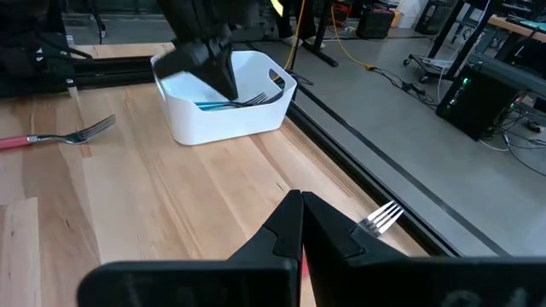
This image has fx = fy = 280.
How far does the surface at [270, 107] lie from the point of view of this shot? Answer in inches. 16.6
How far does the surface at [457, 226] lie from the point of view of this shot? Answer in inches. 63.4
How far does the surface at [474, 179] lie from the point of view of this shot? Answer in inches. 78.5
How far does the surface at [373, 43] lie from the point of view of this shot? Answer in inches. 160.2
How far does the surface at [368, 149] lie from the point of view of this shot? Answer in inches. 79.5
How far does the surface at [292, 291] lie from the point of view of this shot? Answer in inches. 1.5
